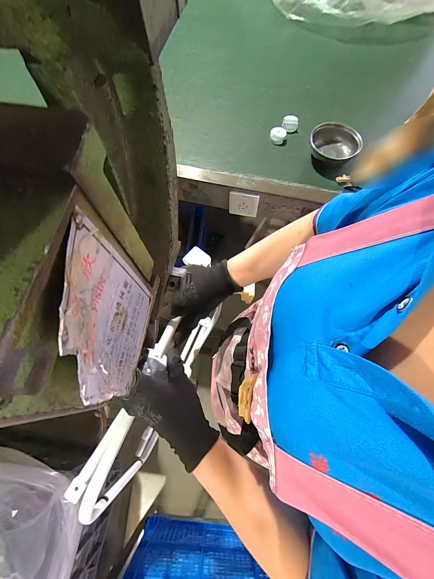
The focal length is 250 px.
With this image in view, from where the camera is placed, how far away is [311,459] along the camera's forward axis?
0.174 metres

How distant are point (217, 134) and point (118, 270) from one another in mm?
876

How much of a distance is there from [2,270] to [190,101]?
43.24 inches

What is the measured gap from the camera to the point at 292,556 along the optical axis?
0.791 ft

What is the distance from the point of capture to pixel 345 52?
34.55 inches

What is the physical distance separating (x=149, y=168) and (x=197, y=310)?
0.249 metres

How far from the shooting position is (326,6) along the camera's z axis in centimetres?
92.7

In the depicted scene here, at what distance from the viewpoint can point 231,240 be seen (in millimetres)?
1736

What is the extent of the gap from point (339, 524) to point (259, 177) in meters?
0.759

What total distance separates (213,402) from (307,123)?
948 mm

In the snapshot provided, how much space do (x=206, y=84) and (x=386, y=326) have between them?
113.3 cm

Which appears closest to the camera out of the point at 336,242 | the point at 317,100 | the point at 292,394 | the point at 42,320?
the point at 42,320

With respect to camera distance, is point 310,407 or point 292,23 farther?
point 292,23

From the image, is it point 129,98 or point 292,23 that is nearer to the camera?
point 129,98

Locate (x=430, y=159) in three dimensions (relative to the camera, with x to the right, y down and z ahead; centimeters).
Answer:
(51.8, -31.4, 60.6)

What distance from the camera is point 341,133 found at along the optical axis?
0.745m

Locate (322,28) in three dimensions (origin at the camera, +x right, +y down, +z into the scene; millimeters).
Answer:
(376, -931, 905)

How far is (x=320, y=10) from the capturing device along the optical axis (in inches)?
36.04

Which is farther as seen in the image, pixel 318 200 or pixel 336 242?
pixel 318 200

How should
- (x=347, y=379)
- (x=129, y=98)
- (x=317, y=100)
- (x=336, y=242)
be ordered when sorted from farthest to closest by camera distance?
(x=317, y=100) > (x=336, y=242) > (x=347, y=379) > (x=129, y=98)

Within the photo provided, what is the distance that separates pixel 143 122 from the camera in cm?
14.5

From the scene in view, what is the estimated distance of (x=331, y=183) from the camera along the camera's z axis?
2.397 ft

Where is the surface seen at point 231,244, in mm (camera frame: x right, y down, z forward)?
(100, -318, 1758)
